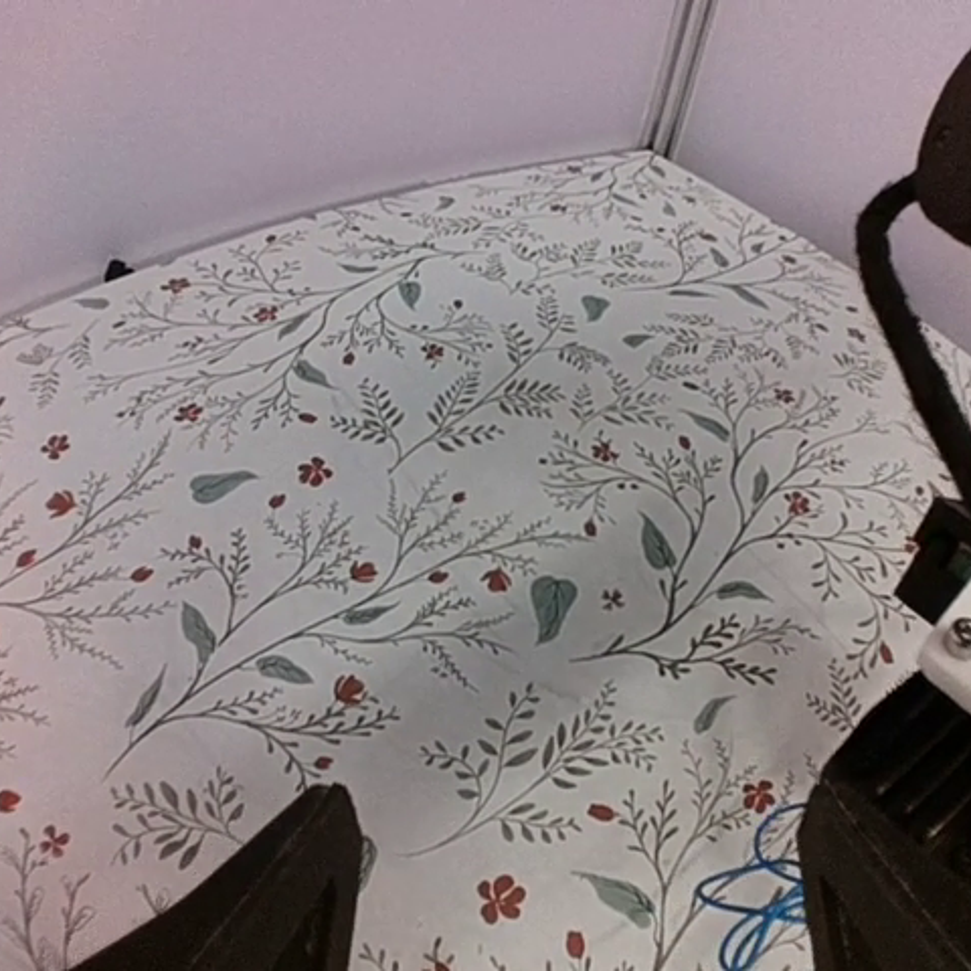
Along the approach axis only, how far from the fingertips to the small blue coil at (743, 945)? roughly 4.6 centimeters
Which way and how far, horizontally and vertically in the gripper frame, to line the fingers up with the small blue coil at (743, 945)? 5.7 centimeters to the right / 14.6 centimeters down
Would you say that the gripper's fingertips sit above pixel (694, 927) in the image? yes
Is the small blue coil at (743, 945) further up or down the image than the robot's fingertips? down
